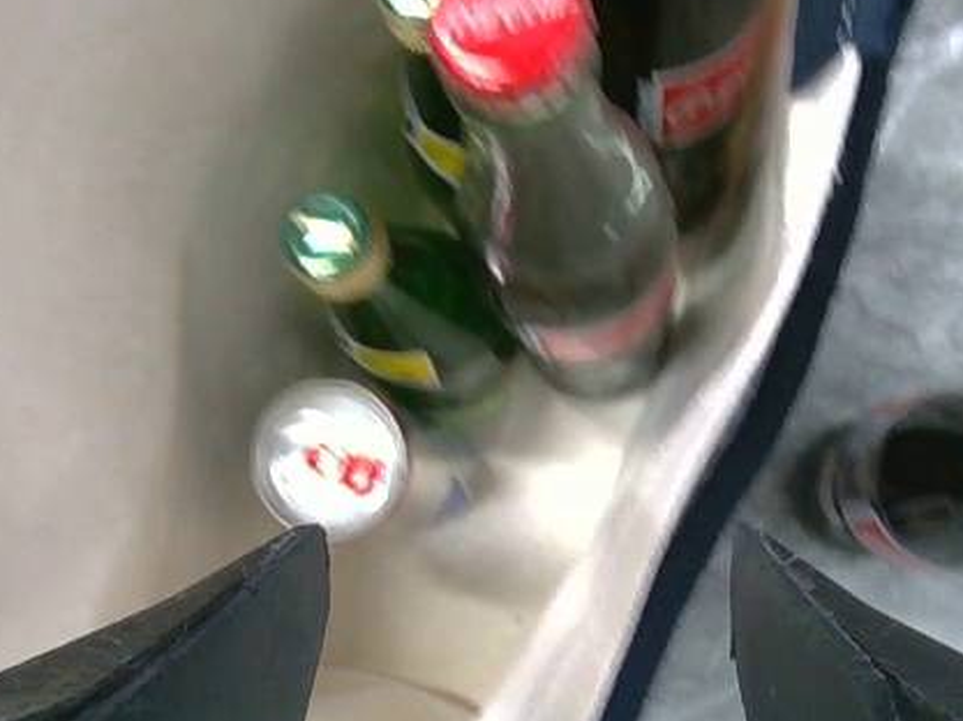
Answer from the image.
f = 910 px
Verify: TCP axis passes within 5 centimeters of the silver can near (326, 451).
No

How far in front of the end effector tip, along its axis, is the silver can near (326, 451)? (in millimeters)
Roughly 105 millimeters.

